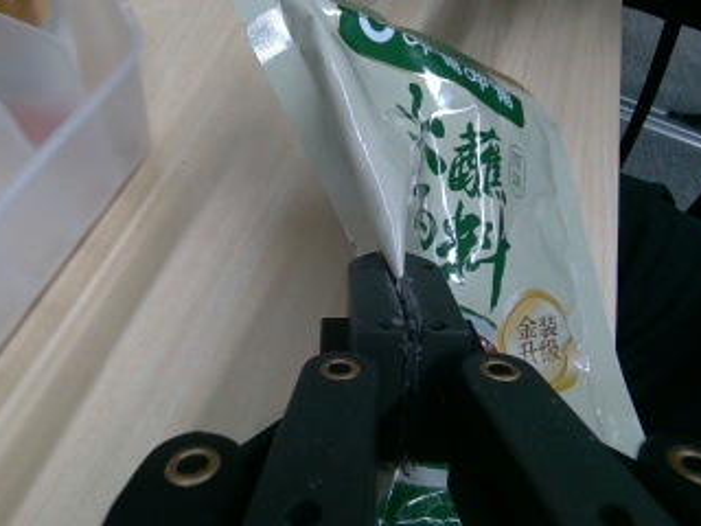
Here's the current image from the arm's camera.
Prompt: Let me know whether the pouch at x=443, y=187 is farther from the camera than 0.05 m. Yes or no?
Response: Yes

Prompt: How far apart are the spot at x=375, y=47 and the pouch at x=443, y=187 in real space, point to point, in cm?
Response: I'd say 3.8 cm.

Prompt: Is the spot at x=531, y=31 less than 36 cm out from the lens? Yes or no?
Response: Yes

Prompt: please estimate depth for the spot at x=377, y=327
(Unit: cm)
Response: Roughly 8.1 cm from the viewpoint.

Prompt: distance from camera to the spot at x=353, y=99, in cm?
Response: That's 10.0 cm.

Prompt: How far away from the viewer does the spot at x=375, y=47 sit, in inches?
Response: I'd estimate 4.6 in.

